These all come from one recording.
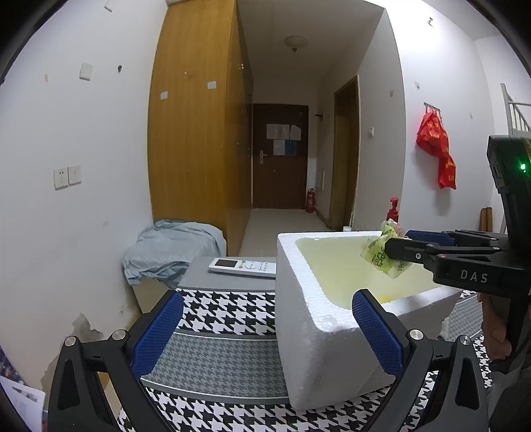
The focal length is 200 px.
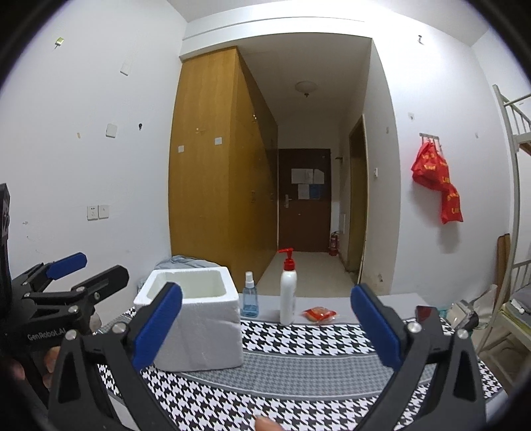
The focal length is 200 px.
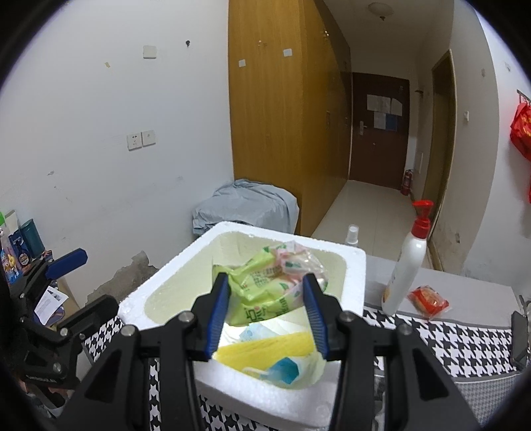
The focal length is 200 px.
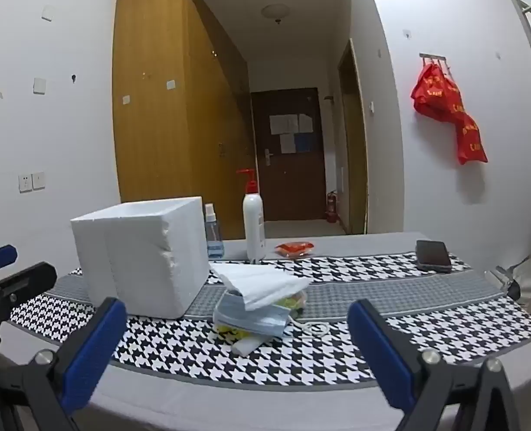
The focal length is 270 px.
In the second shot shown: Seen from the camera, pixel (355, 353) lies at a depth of 345 mm.
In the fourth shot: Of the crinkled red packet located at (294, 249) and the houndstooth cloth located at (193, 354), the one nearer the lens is the houndstooth cloth.
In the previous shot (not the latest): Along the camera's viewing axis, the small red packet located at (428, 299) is 269 mm out.
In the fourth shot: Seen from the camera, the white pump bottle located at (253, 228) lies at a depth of 570 mm.
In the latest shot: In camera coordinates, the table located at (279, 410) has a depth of 198 mm.
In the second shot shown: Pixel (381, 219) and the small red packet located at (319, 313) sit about 1432 mm from each other.
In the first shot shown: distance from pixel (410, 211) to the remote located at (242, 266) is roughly 1435 mm
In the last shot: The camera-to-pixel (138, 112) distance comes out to 1574 mm.
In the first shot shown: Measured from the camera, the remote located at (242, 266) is 481 mm away.
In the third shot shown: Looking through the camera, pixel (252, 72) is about 1142 mm away.
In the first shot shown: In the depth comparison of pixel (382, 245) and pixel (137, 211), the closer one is pixel (382, 245).
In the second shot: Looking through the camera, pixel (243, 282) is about 1954 mm away.
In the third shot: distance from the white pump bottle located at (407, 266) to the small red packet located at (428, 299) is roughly 128 mm
